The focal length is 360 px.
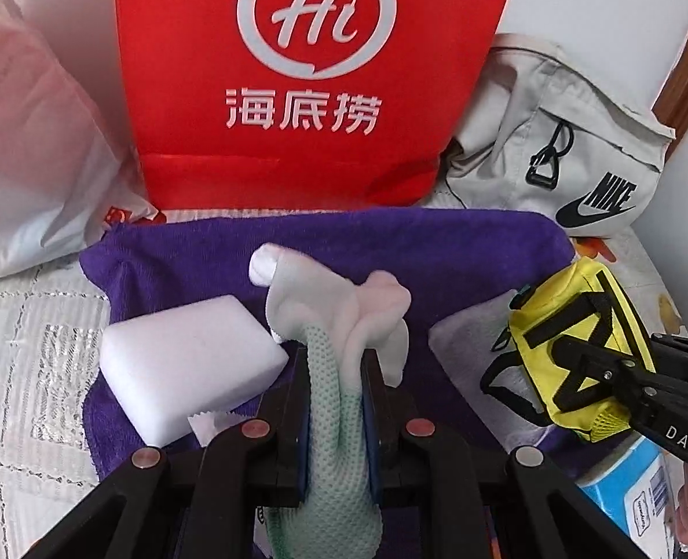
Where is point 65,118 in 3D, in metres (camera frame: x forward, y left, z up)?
(0.148, 0.167, 0.096)

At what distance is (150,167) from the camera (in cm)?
21.4

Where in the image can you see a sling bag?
(561,139)

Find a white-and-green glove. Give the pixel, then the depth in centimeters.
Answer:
(341, 331), 12.4 centimeters

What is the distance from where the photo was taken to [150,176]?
22.0cm

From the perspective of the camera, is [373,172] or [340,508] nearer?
[340,508]

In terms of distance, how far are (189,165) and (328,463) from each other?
211mm

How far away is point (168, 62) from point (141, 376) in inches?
6.49

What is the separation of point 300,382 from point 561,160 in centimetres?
29.2

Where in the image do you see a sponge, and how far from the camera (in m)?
[185, 365], 0.135 m

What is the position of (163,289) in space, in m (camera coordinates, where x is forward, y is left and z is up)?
(0.186, 0.104, -0.006)

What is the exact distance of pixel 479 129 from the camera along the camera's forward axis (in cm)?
26.4

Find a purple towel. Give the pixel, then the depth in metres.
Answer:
(457, 249), 0.267 metres

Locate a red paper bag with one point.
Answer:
(306, 41)

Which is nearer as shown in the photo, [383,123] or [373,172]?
[383,123]

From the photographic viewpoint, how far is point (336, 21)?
0.503ft

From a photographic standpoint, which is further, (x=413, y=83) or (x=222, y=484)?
(x=413, y=83)

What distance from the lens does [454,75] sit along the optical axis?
192mm

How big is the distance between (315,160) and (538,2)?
311 millimetres

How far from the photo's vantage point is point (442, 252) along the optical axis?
0.264 meters

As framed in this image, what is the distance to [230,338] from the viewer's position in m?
0.160

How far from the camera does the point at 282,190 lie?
0.813ft
